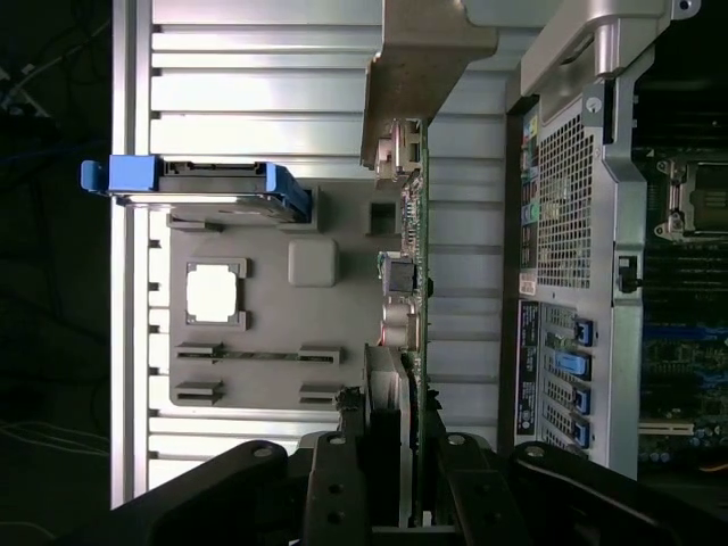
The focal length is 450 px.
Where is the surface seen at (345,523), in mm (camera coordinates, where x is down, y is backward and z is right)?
(41, -74, -3)

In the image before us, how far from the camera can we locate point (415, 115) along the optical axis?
0.133m

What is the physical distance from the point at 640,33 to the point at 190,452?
0.469 metres

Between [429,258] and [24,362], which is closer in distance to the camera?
[429,258]

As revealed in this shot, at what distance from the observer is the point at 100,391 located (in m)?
1.272

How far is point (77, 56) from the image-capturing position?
4.121ft

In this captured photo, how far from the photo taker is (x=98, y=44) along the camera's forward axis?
4.107 ft

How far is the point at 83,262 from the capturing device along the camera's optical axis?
1.262 metres

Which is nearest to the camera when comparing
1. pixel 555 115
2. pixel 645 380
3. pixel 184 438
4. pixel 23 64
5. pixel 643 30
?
pixel 643 30

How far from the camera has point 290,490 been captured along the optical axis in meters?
0.098

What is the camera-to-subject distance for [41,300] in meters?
1.274

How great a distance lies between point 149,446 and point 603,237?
0.422 metres

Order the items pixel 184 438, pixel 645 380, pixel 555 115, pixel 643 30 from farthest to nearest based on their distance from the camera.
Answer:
pixel 184 438 → pixel 645 380 → pixel 555 115 → pixel 643 30

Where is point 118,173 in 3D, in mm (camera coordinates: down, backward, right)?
(-60, -253, -139)

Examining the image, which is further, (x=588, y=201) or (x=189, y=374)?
(x=189, y=374)

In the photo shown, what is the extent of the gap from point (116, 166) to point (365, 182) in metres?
0.210

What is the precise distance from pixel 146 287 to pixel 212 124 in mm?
164

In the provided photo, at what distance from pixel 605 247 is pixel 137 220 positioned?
38.7cm

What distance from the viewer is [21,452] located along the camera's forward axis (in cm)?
129.8

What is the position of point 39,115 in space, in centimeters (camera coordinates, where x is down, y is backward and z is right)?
(-46.5, -126.0, -92.1)

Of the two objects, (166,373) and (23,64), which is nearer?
(166,373)

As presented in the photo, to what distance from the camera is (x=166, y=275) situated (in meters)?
0.419

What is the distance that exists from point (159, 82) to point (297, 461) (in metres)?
0.420
